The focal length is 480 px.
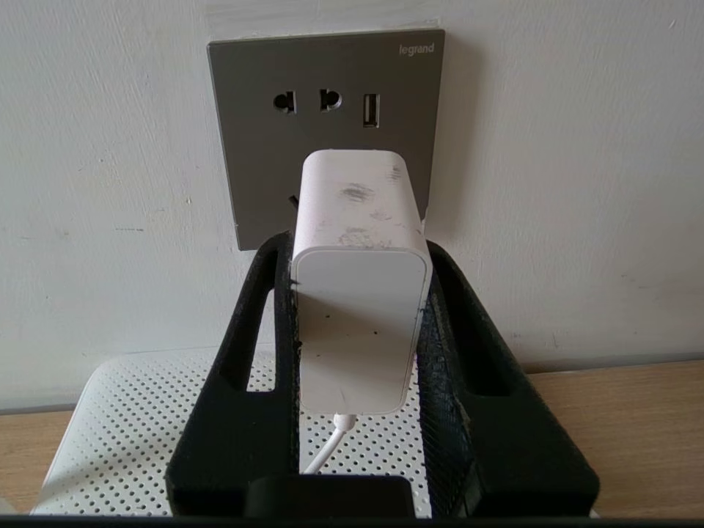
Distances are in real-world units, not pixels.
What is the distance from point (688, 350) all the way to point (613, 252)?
0.12 m

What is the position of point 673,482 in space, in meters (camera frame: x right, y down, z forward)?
(0.162, 0.111, 0.252)

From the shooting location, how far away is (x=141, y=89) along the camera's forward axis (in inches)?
6.73

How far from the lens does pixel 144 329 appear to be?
23.8 cm

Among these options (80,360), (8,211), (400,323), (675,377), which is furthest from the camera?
(675,377)

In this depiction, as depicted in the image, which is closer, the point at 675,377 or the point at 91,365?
the point at 91,365

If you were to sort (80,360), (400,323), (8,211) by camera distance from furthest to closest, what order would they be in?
1. (80,360)
2. (8,211)
3. (400,323)

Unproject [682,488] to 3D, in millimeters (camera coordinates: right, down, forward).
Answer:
(165, 113, 250)

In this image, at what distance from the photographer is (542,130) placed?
207 millimetres

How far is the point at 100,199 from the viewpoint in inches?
7.62

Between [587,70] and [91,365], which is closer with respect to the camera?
[587,70]

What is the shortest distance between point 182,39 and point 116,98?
3.4 centimetres

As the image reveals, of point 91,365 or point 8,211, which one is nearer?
point 8,211

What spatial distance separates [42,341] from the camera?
233 mm

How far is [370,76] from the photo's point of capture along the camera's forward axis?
0.17 meters

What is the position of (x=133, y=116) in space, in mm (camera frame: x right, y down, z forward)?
(-84, -57, 176)

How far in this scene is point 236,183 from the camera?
18.8 centimetres

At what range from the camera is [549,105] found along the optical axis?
200mm

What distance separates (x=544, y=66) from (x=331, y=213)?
5.09 inches

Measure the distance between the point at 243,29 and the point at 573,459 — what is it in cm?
16.1

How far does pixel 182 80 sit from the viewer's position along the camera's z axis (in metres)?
0.17

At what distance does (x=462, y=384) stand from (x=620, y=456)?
237mm

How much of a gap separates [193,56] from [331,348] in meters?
0.12
